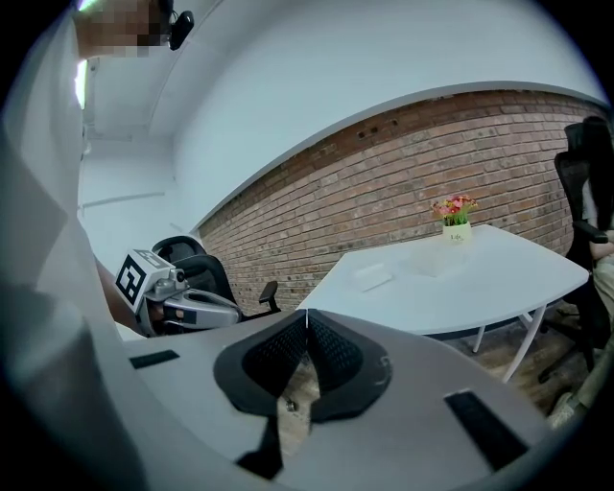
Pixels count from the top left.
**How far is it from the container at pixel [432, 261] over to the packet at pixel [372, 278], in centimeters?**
23.6 cm

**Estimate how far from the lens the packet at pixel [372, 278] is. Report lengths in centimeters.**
39.0 cm

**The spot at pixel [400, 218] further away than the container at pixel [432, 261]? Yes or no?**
Yes

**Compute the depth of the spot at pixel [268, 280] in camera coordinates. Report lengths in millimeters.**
1312 mm

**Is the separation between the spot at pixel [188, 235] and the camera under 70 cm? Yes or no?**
No

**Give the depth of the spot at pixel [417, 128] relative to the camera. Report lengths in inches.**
20.5 in

